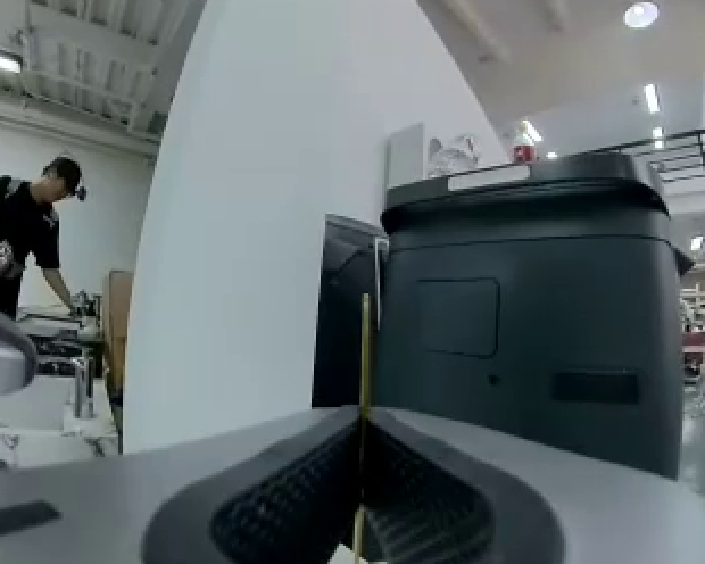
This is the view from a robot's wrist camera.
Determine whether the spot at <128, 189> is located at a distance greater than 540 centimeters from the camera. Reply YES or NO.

NO.

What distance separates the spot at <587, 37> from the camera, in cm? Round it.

Roughly 383 centimeters.

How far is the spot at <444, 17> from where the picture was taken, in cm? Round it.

Roughly 417 centimeters.

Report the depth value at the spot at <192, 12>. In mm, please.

Roughly 1578 millimeters.

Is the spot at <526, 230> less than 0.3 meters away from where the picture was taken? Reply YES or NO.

NO.

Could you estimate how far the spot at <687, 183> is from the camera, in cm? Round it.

Roughly 324 centimeters.

